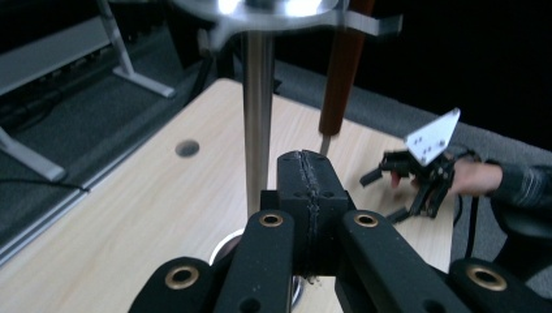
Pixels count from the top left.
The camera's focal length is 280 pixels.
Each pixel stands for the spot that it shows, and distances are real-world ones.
- I'd like to know the distance between the point at (189,80) and the point at (65,146).
- About 0.83 meters.
- Depth of the point at (65,146) from the viewer?
- About 1.48 meters.
- The point at (212,71) and the point at (283,120): distance?
- About 1.46 meters.
- Between the point at (189,80) and the point at (90,26), which is further from where the shot was taken?
- The point at (189,80).
- Is the point at (283,120) more distant from the camera than 1 meter?
- No.
- Figure out whether the point at (212,71) or the point at (533,215) is nearer the camera.
- The point at (533,215).
- Depth to the point at (74,286), please.
- About 0.40 meters.
- Say how far the point at (74,286) is from the point at (90,26).
- About 1.69 meters.
